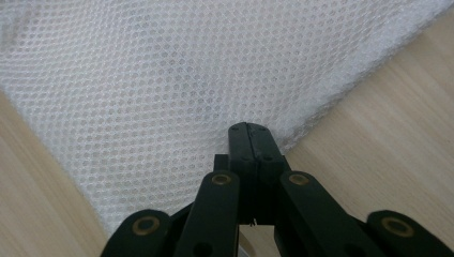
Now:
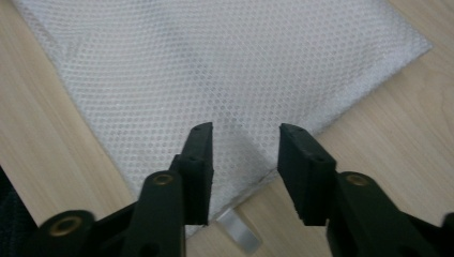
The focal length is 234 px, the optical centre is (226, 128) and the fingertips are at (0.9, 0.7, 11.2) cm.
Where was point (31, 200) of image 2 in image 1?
[6, 255]
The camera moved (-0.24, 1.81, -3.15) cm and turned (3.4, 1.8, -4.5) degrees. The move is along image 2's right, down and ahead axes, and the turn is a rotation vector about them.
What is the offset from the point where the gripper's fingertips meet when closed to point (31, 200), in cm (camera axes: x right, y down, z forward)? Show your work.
Same point in image 1: (6, 255)
Lens distortion: small
Without the rotation = (6, 255) rotated by (-3.4, -1.8, 4.5) degrees = (-27, 259)
Shift in y = 259 - 200 = 59 px
Pixels from centre = 259 - 128 = 131 px
Depth = (focal length * move down - pixels from centre * move ahead) / shift = (234 * 1.81 - 131 * (-3.15)) / 59 = (423.54 - (-412.65)) / 59 = 836.19 / 59 = 14.2 cm
Right of the camera: about -12.0 cm
Down from the camera: about 4.5 cm
Offset = (right, down, depth) - fingertips = (-12.0, 4.5, 14.2) - (0.9, 0.7, 11.2) = (-12.9, 3.8, 3.0) cm
Between the fingers? no
